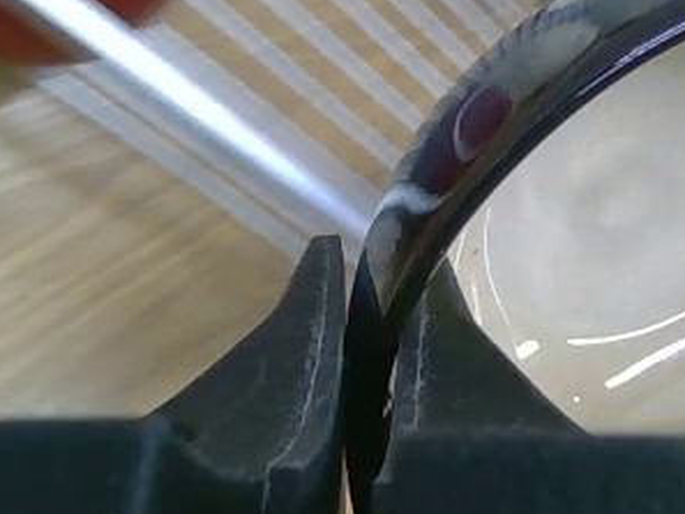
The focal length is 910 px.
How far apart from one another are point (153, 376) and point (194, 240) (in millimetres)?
54

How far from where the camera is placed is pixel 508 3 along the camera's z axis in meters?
0.515

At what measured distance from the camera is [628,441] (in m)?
0.034

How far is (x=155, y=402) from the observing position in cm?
34.8

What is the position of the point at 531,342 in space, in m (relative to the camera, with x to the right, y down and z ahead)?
(0.034, 0.015, 0.162)

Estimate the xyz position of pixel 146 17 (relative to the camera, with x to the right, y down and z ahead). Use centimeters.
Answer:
(-5.8, -7.1, 26.8)

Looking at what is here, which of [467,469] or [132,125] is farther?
[132,125]

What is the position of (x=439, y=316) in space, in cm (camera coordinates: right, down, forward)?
(1.2, 0.7, 10.8)

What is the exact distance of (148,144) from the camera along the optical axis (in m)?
0.352

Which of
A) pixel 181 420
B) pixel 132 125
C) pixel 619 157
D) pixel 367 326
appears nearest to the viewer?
pixel 181 420

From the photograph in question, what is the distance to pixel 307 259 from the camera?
0.133 metres

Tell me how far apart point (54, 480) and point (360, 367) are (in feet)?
0.202

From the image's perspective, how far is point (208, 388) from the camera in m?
0.091

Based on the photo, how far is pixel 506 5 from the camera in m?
0.513

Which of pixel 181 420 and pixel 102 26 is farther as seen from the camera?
pixel 102 26

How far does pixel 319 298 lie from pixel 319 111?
11.93 inches

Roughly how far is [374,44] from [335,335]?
1.161 feet

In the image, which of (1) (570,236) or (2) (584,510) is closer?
(2) (584,510)

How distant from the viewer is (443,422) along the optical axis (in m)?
0.079

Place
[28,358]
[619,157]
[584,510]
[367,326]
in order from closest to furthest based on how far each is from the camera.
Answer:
[584,510]
[367,326]
[619,157]
[28,358]

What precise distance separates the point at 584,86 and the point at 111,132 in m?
0.275

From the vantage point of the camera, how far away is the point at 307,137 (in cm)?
40.6
